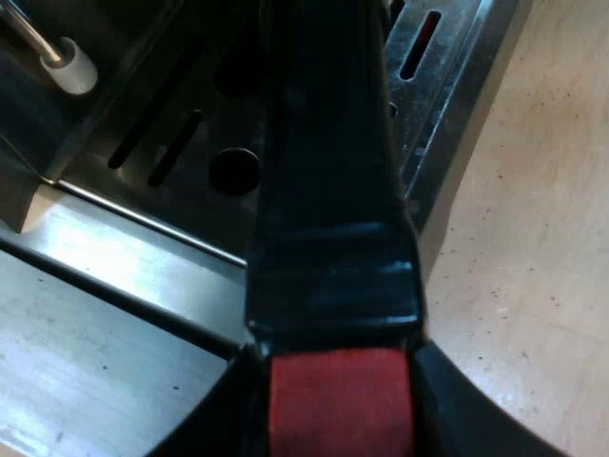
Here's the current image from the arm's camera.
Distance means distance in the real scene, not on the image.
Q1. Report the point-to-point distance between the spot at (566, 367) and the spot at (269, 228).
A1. 0.189m

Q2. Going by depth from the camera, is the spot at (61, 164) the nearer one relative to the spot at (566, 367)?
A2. Yes

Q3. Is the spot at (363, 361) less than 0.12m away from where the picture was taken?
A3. Yes

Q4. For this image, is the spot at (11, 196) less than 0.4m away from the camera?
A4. Yes

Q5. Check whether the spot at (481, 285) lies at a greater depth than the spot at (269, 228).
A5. Yes

